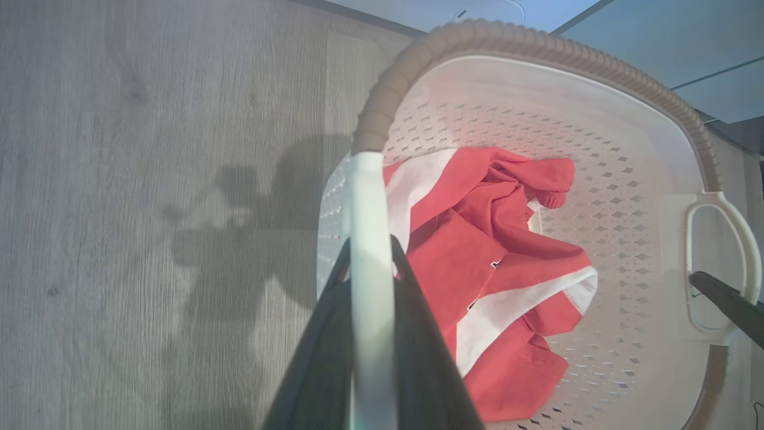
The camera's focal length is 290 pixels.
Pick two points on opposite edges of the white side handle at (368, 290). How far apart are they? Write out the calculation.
True size ≈ 1.0 cm
Edge pixels: (351, 291), (393, 290)
Size in the image = √((393 - 351)² + (291 - 290)²) = 42 px
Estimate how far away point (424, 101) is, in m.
0.147
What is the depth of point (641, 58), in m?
0.543
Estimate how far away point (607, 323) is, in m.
0.250
